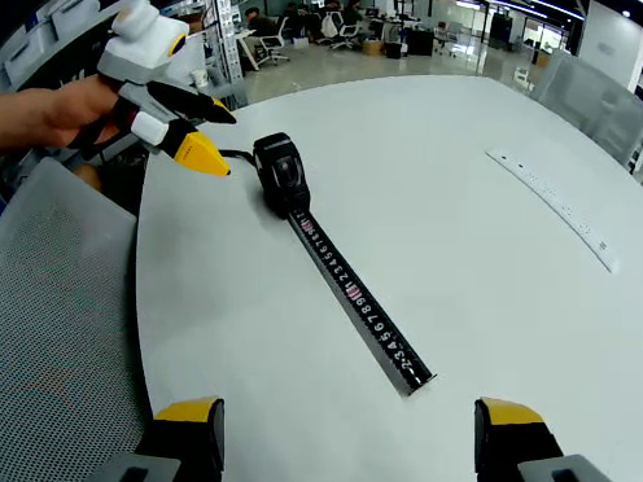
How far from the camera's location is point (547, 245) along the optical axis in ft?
0.885

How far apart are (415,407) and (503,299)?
0.144 m

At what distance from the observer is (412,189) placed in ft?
1.129

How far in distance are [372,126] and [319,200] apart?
225mm

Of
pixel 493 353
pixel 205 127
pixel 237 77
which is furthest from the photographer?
pixel 237 77

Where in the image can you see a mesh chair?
(40,345)

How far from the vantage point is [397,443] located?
0.533 ft

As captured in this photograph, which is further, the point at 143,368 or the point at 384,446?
the point at 143,368

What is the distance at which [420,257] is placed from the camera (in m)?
0.274

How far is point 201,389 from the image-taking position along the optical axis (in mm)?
203

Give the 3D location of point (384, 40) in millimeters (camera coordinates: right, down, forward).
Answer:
(1013, -3629, 3864)

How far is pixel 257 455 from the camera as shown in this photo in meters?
0.164

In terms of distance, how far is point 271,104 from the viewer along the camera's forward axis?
1.938 ft

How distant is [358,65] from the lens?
3.586 meters

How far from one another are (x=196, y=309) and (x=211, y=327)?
3.0cm

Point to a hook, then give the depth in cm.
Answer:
(420, 378), 17.9 cm

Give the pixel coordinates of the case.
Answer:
(283, 170)

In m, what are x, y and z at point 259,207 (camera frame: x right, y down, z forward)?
(-0.079, -0.043, 0.345)

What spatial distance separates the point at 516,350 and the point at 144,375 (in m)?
0.367

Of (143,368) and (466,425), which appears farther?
(143,368)
